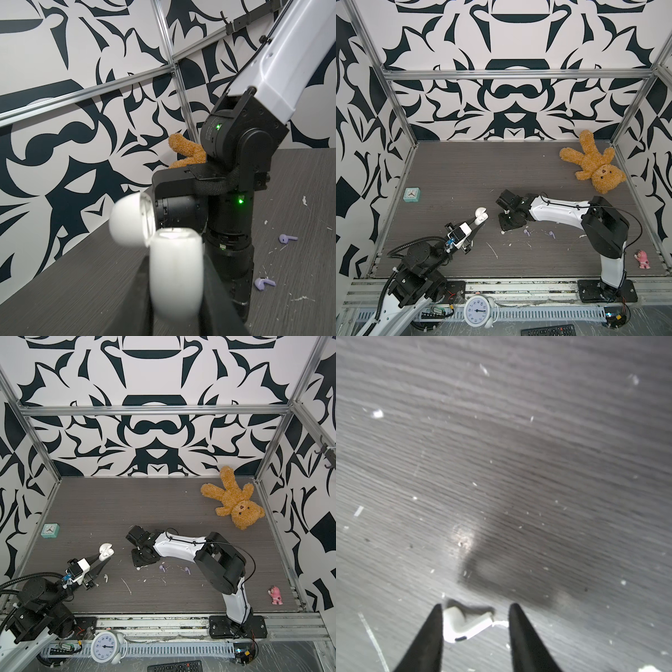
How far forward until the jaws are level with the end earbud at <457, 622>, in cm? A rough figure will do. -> 1
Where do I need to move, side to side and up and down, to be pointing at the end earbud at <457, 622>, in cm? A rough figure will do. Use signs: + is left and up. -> [1, -2]
